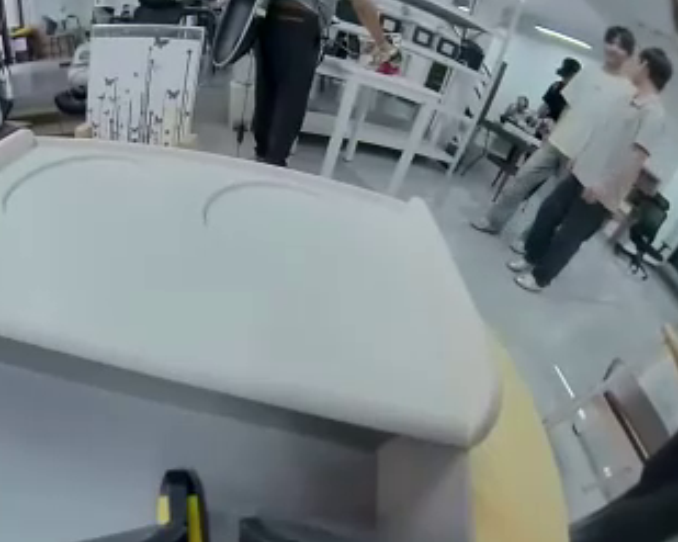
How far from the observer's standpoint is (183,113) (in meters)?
0.24

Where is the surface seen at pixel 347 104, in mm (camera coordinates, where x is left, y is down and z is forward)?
(-90, -922, 1916)

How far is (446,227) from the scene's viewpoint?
2629mm

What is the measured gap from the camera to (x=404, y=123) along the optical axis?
3822 mm

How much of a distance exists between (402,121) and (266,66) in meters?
2.29

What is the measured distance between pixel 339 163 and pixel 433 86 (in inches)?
73.41

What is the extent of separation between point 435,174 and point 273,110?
79.29 inches

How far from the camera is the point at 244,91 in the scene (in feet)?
8.92

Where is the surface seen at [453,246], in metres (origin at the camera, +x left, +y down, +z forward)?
(-0.769, -0.175, 2.416)

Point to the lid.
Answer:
(178, 275)

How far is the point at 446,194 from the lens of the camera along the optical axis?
3186mm

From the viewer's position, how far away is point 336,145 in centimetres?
203.7

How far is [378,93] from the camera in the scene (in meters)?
3.63

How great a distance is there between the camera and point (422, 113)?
2099 mm
